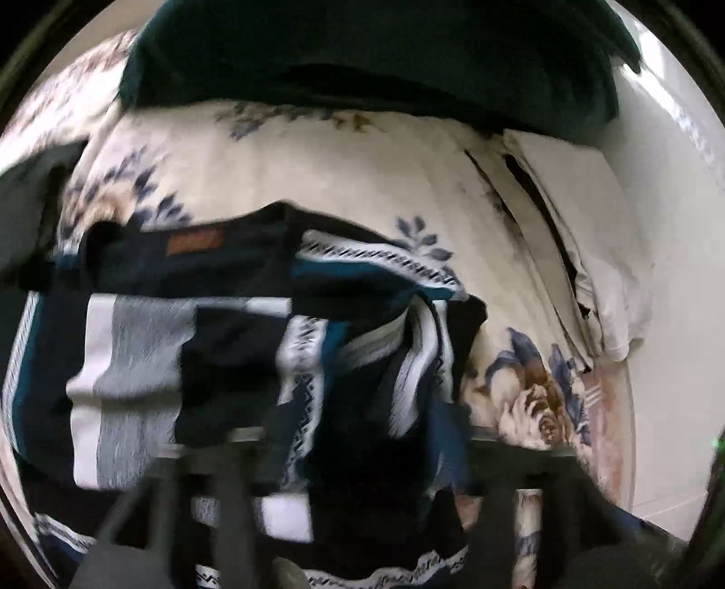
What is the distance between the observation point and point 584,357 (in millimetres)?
203

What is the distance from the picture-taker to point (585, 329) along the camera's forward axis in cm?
21.1

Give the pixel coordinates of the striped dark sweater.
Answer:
(218, 326)

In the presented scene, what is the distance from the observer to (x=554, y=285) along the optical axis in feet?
0.712
